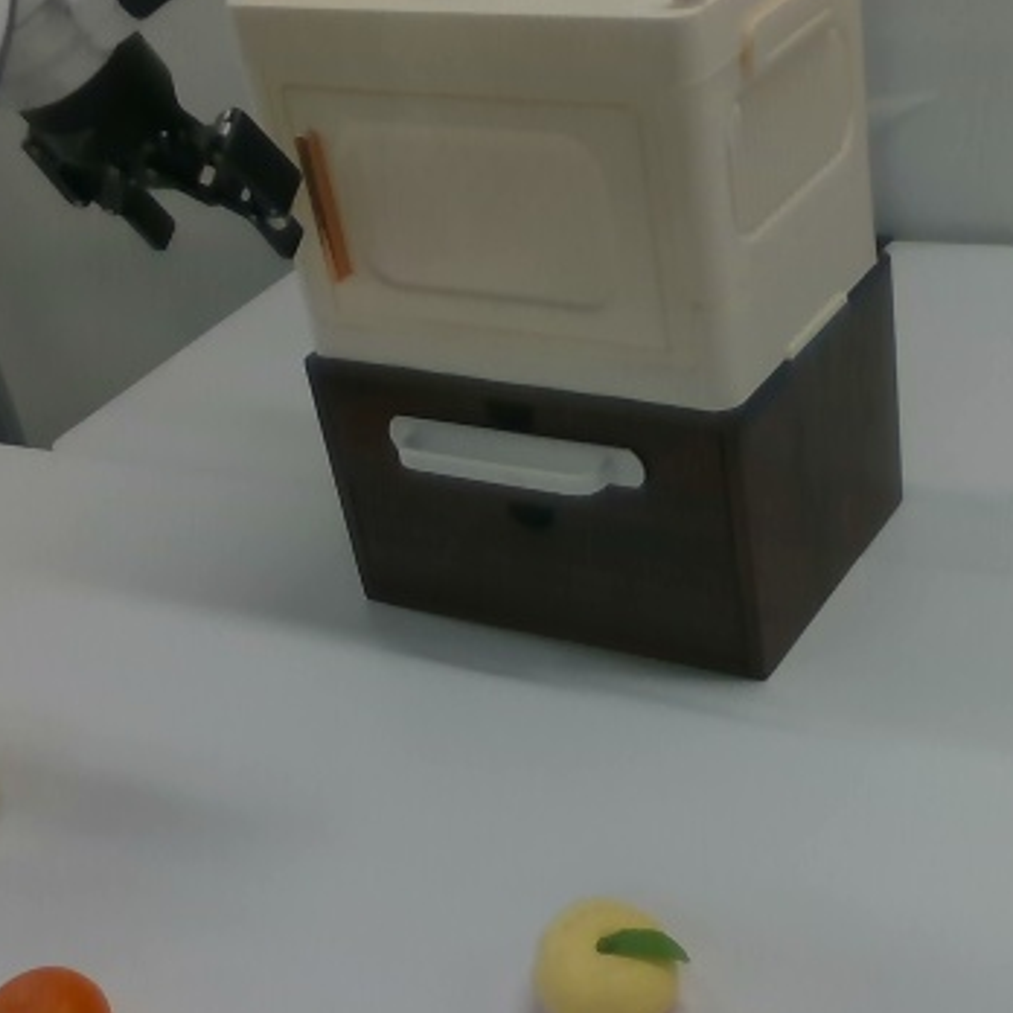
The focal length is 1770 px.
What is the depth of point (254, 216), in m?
0.98
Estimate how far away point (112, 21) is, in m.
0.86
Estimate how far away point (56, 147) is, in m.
0.92
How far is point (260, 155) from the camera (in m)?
0.95
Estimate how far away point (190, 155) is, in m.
0.94
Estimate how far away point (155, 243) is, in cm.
105.1
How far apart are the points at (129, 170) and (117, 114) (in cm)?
7.3
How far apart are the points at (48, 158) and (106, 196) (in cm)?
3.6
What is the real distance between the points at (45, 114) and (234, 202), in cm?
11.4
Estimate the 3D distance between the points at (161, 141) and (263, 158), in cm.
5.3
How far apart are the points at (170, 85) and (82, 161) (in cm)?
6.1
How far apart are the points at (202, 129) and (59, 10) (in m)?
0.11
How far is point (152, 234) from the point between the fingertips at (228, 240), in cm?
4.6
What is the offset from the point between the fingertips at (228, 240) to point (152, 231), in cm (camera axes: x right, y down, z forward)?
-4.6, -0.6, 0.4
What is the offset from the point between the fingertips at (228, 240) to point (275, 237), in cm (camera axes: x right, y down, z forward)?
3.5, 0.7, -3.9
